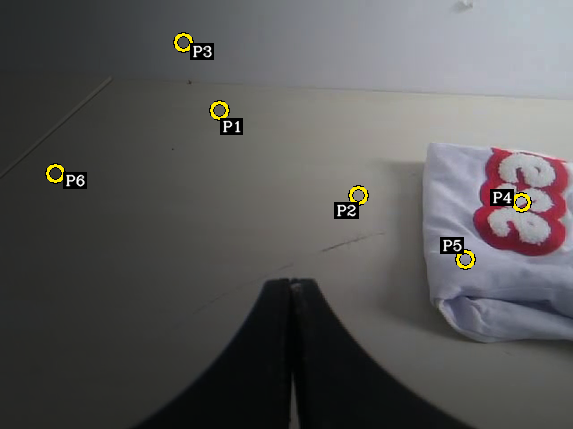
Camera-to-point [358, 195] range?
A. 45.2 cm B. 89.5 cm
A
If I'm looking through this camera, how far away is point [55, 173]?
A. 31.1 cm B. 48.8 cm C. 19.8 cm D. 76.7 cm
B
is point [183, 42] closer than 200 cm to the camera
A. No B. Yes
B
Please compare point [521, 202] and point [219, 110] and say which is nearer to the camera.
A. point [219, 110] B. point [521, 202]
B
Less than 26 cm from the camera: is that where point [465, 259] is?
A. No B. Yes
A
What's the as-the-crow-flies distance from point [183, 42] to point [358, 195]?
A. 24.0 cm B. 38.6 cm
B
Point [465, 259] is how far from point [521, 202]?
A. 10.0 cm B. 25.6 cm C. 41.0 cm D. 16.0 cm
A
